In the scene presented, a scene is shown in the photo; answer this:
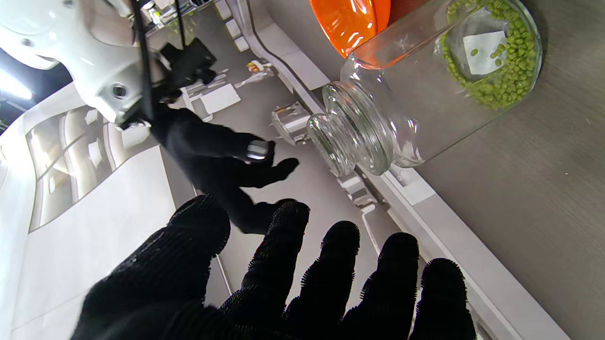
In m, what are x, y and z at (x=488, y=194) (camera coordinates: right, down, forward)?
(0.269, 0.019, 0.356)

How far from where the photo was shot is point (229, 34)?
85.8cm

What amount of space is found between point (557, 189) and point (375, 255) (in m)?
0.28

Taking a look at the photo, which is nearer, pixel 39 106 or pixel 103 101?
pixel 103 101

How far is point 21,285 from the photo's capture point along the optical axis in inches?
23.18

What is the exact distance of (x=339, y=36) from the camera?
38.3cm

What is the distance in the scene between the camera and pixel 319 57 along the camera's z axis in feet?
2.27

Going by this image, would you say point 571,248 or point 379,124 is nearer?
point 379,124

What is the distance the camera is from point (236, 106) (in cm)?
68.5

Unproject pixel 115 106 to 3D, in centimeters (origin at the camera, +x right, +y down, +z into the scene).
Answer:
(-16.0, -6.5, 22.9)

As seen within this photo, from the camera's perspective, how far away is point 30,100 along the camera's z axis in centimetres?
264.4

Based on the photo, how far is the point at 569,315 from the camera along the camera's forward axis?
0.34m

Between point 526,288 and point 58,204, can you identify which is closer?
point 526,288

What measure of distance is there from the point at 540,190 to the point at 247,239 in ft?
1.48

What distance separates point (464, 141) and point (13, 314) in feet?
3.10

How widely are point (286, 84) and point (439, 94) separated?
571 millimetres

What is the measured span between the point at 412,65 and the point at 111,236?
66.2 cm

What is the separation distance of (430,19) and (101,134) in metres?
0.84

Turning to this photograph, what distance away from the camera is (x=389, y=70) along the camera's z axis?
18.9cm

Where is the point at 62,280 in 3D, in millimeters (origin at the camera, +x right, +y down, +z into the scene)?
(-517, 222, 566)

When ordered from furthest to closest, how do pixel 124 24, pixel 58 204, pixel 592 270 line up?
pixel 58 204 > pixel 592 270 > pixel 124 24

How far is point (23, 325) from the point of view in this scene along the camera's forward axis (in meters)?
0.54

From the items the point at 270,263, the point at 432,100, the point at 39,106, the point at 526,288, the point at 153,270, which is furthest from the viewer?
the point at 39,106
